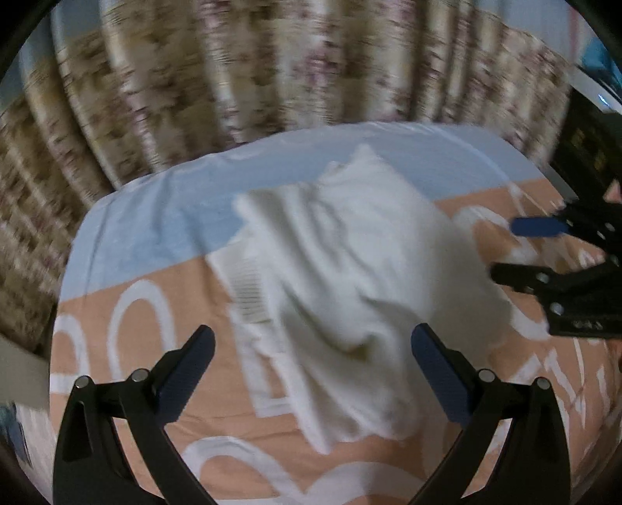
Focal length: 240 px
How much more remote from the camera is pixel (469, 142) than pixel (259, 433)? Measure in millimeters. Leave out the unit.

241

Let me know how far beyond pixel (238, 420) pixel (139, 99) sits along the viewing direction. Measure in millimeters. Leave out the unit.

172

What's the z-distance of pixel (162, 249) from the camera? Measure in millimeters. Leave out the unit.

257

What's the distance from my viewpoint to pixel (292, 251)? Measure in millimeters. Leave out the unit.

184

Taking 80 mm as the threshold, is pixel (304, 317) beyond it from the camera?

Yes

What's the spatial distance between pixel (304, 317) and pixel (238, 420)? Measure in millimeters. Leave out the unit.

104

